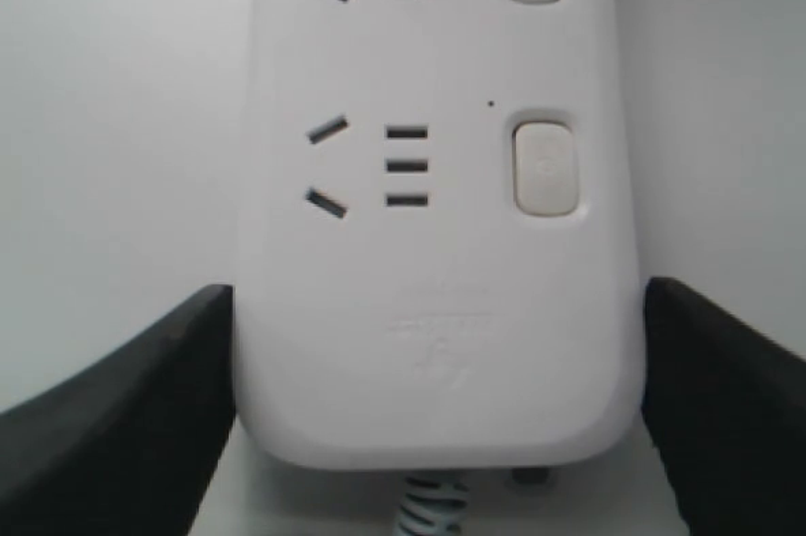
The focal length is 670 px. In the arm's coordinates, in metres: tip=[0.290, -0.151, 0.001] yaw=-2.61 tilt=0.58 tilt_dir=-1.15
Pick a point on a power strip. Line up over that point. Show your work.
Power strip: pixel (436, 293)
Spot straight below the gripper: (442, 357)
Gap right in the picture ≈ -0.002 m
Gap up in the picture ≈ 0.010 m
Picture right, in the arm's axes = (cos(yaw), sin(yaw)) = (cos(-2.61), sin(-2.61)) = (-0.862, -0.507)
Picture up, in the arm's axes = (-sin(yaw), cos(yaw)) = (0.507, -0.862)
Move = gap right × picture right + gap up × picture up = -0.002 × (-0.862, -0.507) + 0.010 × (0.507, -0.862) = (0.007, -0.008) m
New position = tip + move = (0.290, -0.151) + (0.007, -0.008) = (0.297, -0.159) m
Length of the move = √(0.007² + (-0.008)²) = 0.011 m
Already lined up (within 0.02 m)? 0.011 < 0.02, so yes
